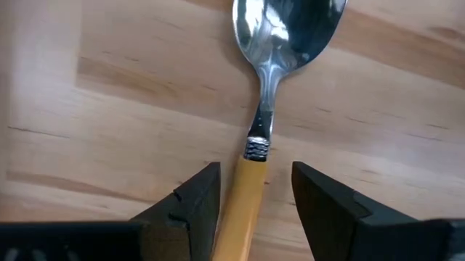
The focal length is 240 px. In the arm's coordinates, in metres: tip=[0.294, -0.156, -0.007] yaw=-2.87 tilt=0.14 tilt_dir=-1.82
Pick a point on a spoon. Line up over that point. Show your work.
Spoon: pixel (286, 29)
Going straight down, the gripper lands at: (259, 171)
Offset right in the picture ≈ 0.009 m
Offset up in the picture ≈ 0.061 m
Picture right, in the arm's axes = (cos(yaw), sin(yaw)) = (cos(-2.87), sin(-2.87)) = (-0.963, -0.268)
Picture up, in the arm's axes = (-sin(yaw), cos(yaw)) = (0.268, -0.963)
Move = offset right × picture right + offset up × picture up = 0.009 × (-0.963, -0.268) + 0.061 × (0.268, -0.963) = (0.008, -0.061) m
Target = tip + move = (0.294, -0.156) + (0.008, -0.061) = (0.302, -0.217) m
Distance to move = √(0.008² + (-0.061)²) = 0.062 m
Lined up already (within 0.02 m)? 0.062 ≥ 0.02, so no
